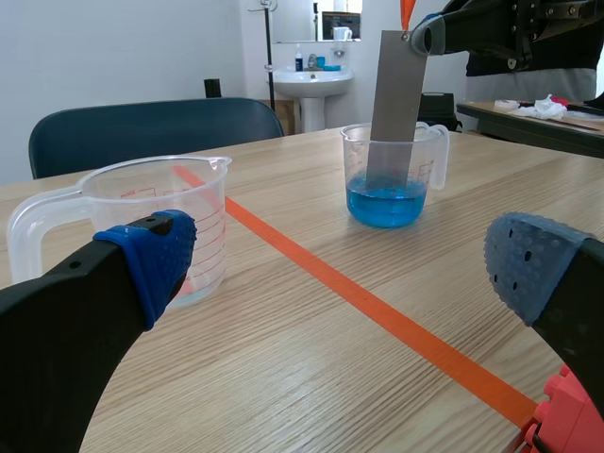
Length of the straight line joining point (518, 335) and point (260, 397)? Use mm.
158 millimeters.

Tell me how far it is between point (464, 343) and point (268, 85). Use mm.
1859 millimeters.

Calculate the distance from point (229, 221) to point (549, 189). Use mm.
391 millimeters.

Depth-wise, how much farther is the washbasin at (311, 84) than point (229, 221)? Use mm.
1445 millimeters.

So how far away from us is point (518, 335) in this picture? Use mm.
224 millimeters.

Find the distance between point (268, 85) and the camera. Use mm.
1868 millimeters.

